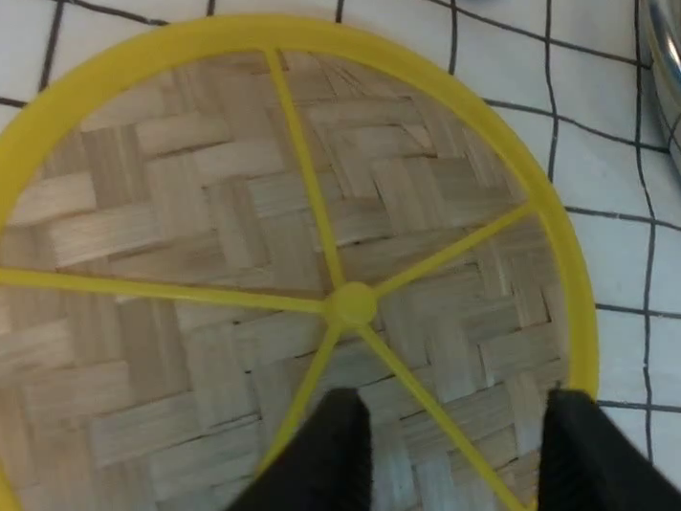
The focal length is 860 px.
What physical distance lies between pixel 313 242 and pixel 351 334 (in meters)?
0.031

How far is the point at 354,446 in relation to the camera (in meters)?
0.099

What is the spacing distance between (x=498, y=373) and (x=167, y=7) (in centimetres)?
16.9

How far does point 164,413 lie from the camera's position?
246 mm

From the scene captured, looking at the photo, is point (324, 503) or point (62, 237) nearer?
point (324, 503)

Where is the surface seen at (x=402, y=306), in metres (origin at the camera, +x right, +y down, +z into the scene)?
(0.019, 0.016, 0.270)

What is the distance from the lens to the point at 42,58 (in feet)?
0.944

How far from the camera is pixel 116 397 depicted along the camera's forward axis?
24.5cm

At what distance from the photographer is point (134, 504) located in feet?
0.788

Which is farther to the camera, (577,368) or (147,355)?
(577,368)

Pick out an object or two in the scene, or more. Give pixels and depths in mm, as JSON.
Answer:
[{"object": "lid", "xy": [257, 265], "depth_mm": 260}]

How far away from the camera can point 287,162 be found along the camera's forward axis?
0.276 metres

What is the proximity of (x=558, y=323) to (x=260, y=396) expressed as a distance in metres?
0.112

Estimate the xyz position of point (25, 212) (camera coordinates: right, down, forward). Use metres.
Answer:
(-0.087, -0.012, 0.255)

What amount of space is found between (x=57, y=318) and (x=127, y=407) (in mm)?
31

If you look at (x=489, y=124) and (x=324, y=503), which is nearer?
(x=324, y=503)

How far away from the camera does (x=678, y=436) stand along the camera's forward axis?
1.084 feet

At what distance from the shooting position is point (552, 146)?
34.6 cm
